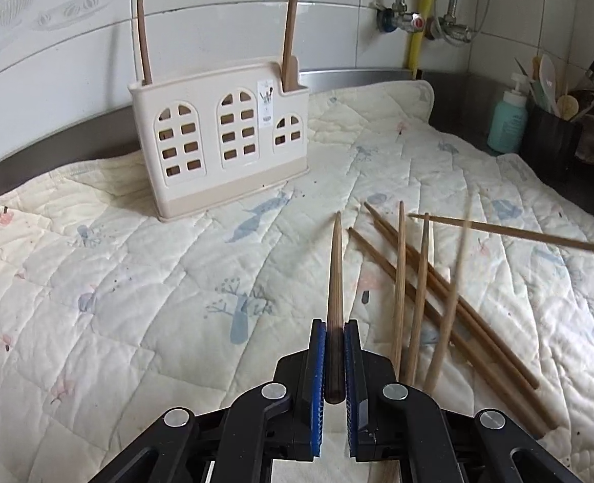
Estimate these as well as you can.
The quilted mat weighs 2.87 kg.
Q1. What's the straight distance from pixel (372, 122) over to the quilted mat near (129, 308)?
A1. about 43.8 cm

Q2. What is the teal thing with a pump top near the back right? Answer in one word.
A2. Bottle

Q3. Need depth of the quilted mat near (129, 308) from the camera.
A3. about 22.3 cm

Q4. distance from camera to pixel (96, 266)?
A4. about 26.2 cm

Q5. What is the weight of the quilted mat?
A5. 2.87 kg

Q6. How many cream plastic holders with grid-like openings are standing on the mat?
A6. There is one cream plastic holder on the mat.

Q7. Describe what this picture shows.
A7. A black gripper with blue pads holds a wooden chopstick over a quilted, tree-patterned mat where more chopsticks lie near a cream plastic holder.

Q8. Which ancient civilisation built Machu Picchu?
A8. The Inca

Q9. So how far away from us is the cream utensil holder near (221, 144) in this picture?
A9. about 30.1 cm

